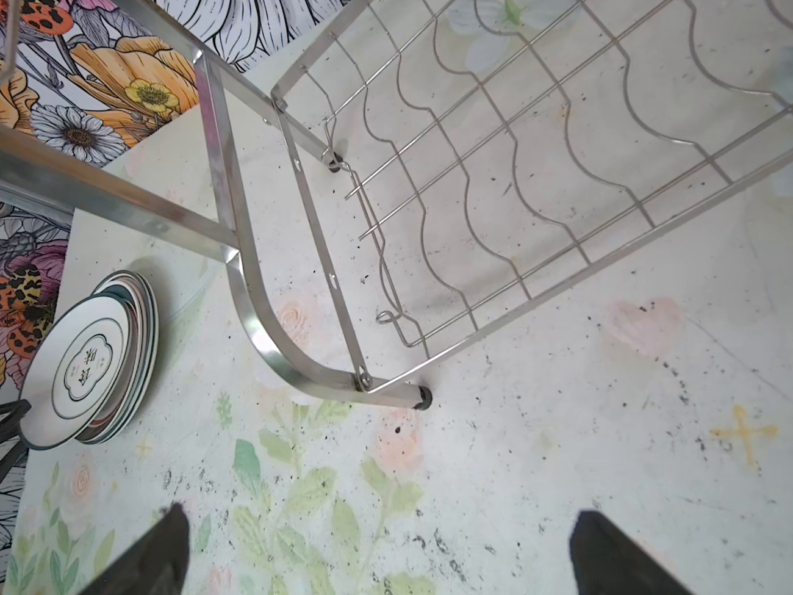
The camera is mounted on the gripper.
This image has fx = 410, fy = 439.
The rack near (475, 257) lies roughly 0.233 m from the fingertips.
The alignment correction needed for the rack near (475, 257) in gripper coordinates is 0.073 m to the right and 0.022 m down.
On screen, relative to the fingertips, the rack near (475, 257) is higher.
